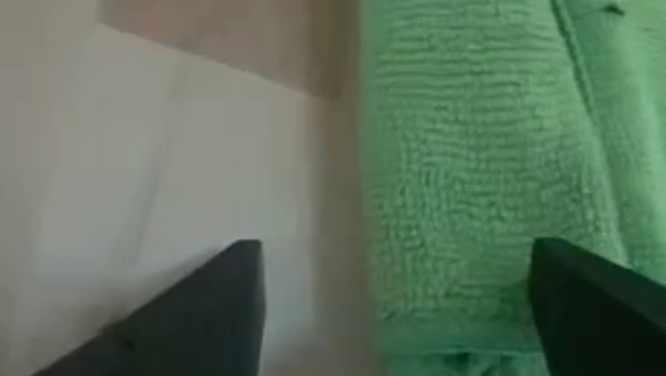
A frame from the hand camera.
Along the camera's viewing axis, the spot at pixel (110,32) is 10.5 cm out.
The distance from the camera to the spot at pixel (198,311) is 7.7 cm.
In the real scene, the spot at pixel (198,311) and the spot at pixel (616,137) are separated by 10.8 cm, point to point.
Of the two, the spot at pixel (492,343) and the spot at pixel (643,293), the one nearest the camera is the spot at pixel (643,293).
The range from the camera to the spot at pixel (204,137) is 10.9 cm.
